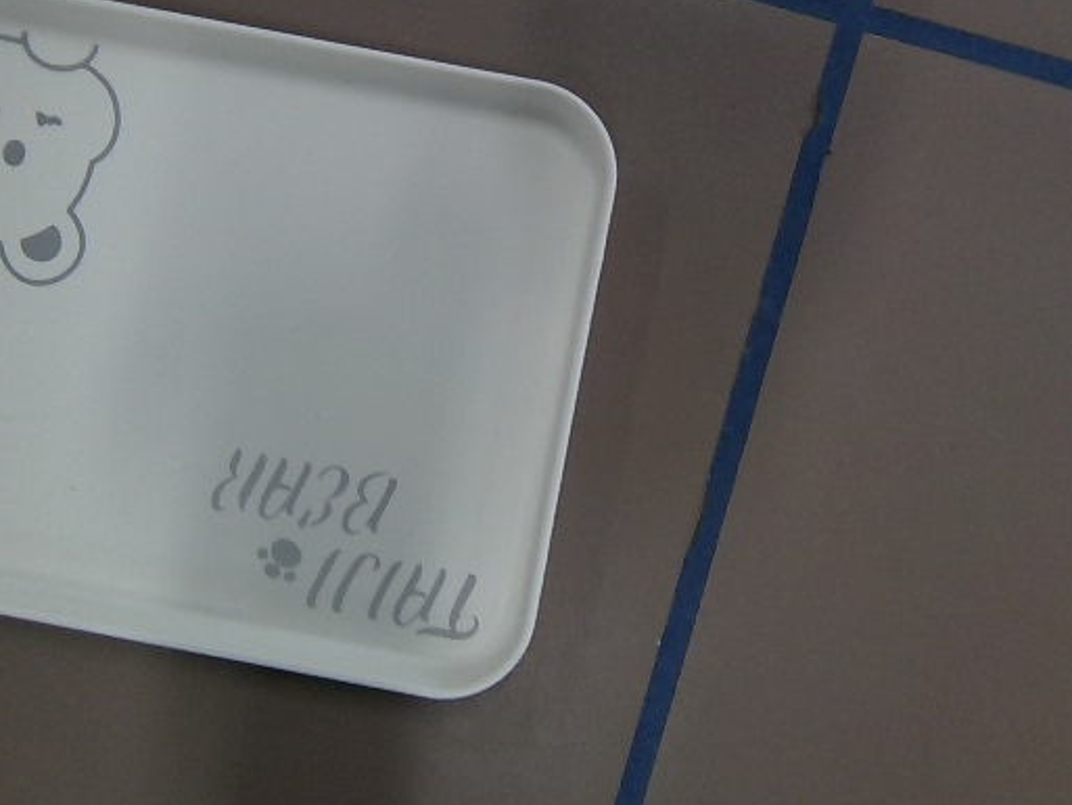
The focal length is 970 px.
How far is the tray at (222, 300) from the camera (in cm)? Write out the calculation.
Real size: about 22.6 cm
Opposite edges: (128, 636), (241, 28)
Apparent size = sqrt((241 - 128)^2 + (636 - 28)^2) = 618 px
Depth = focal length * real size / apparent size = 970 * 22.6 / 618 = 35.5 cm
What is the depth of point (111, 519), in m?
0.357
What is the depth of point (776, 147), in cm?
35.6
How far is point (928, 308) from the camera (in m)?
0.357
